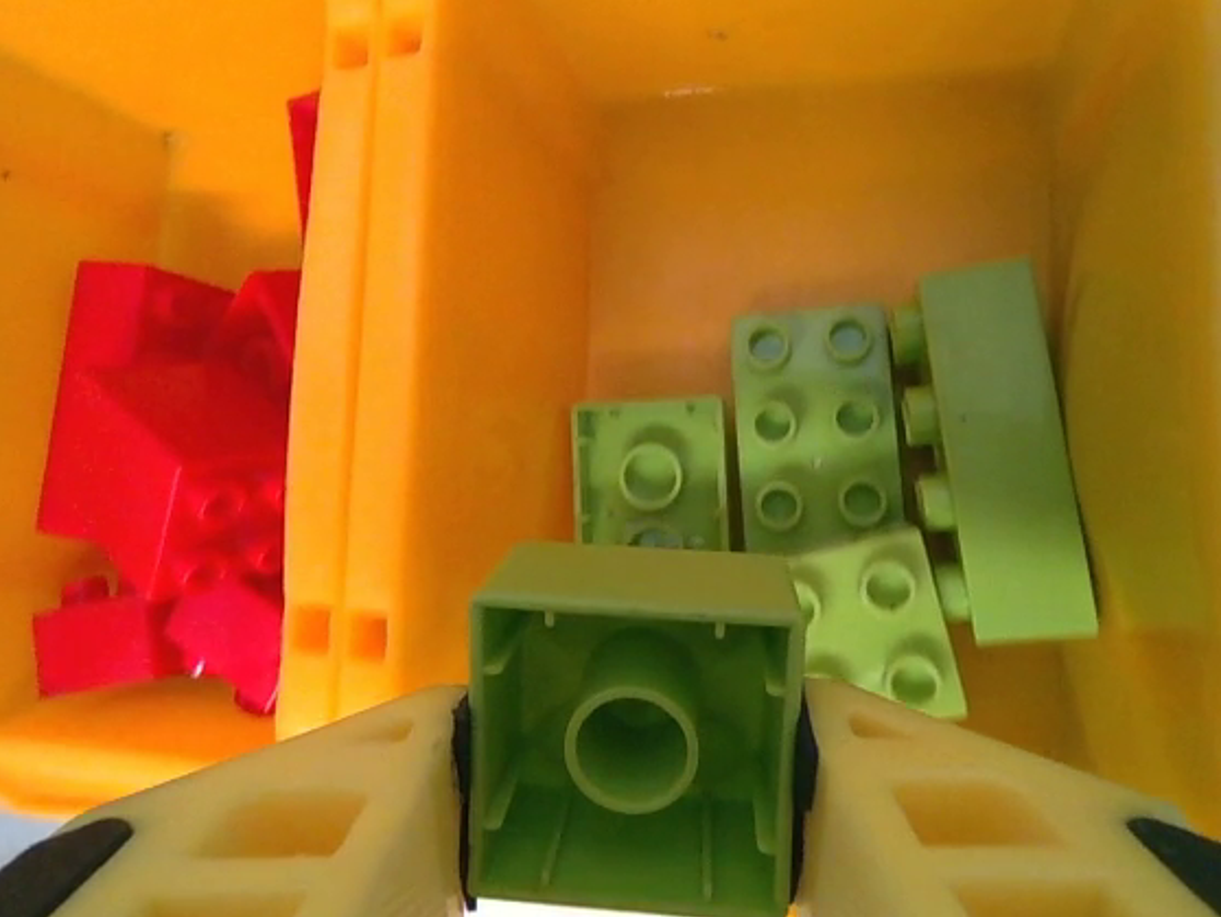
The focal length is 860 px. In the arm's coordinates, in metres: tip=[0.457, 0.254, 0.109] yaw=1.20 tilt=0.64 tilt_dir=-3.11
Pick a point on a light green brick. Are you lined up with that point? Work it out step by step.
Light green brick: pixel (637, 725)
Spot straight below the gripper: (631, 728)
Gap right in the image ≈ 0.001 m
Gap up in the image ≈ 0.000 m
Image right, in the arm's axes = (cos(yaw), sin(yaw)) = (cos(1.20), sin(1.20)) = (0.362, 0.932)
Image up, in the arm's axes = (-sin(yaw), cos(yaw)) = (-0.932, 0.362)
Move = gap right × image right + gap up × image up = 0.001 × (0.362, 0.932) + 0.000 × (-0.932, 0.362) = (0.000, 0.001) m
Goal = tip + move = (0.457, 0.254) + (0.000, 0.001) = (0.457, 0.255) m
Distance to move = √(0.000² + 0.001²) = 0.001 m
Lined up (within 0.02 m)? 0.001 < 0.02, so yes
